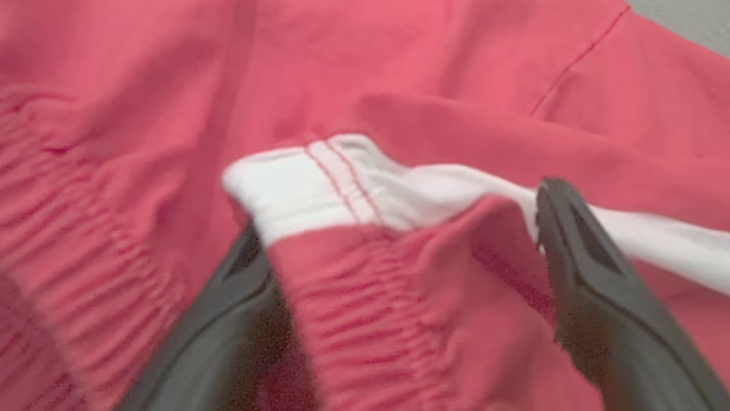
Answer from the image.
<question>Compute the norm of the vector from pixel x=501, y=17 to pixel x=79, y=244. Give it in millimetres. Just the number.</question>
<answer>138</answer>
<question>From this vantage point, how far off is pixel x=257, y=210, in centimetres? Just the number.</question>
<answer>9.4</answer>
